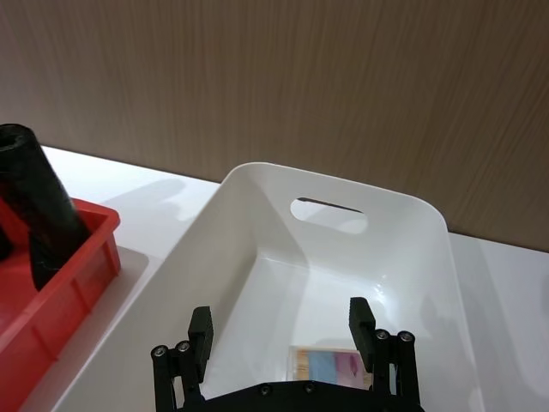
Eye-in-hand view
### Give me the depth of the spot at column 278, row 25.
35.6 cm

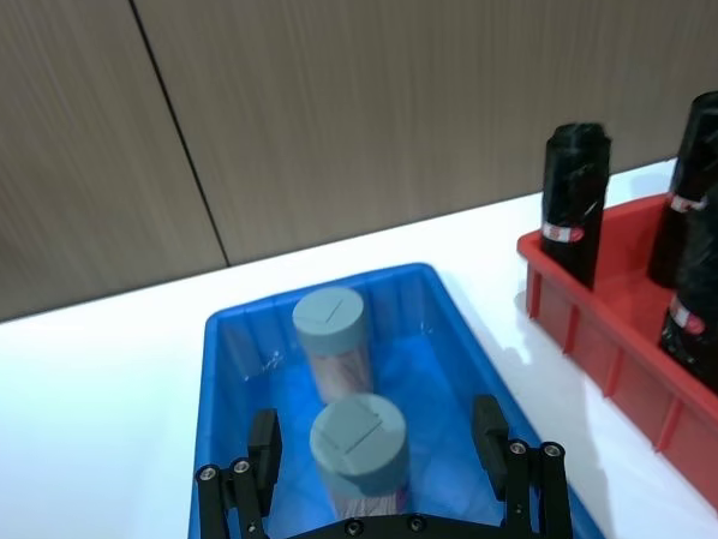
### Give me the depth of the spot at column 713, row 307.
23.7 cm

